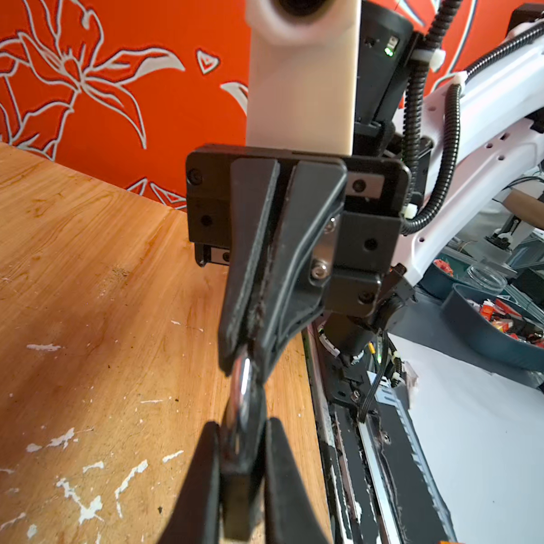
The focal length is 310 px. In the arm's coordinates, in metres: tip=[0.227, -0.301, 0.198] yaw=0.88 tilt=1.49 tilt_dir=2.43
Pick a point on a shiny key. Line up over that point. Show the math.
Shiny key: at (240, 381)
Where the gripper would land: (235, 437)
Gap right in the picture ~ -0.007 m
Gap up in the picture ~ -0.002 m
Picture right, in the arm's axes = (cos(yaw), sin(yaw)) = (cos(0.88), sin(0.88)) = (0.637, 0.771)
Picture up, in the arm's axes = (-sin(yaw), cos(yaw)) = (-0.771, 0.637)
Move = gap right * picture right + gap up * picture up = -0.007 * (0.637, 0.771) + (-0.002) * (-0.771, 0.637) = (-0.003, -0.007) m
New position = tip + move = (0.227, -0.301) + (-0.003, -0.007) = (0.224, -0.308) m
Length of the move = sqrt((-0.003)**2 + (-0.007)**2) = 0.008 m
Lined up before the move (within 0.02 m)? 0.008 < 0.02, so yes
